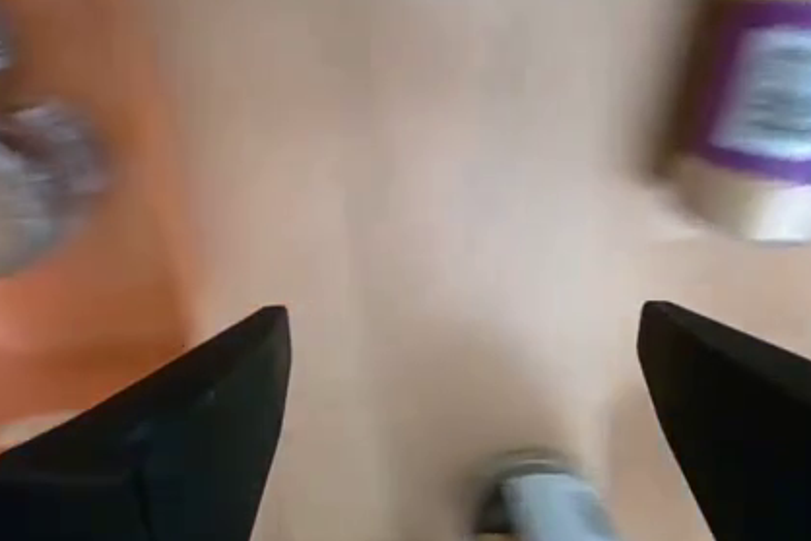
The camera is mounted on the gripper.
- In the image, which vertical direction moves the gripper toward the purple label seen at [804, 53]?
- up
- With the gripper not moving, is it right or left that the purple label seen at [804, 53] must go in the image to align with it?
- left
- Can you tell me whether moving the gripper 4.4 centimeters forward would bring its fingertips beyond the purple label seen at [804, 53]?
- nope
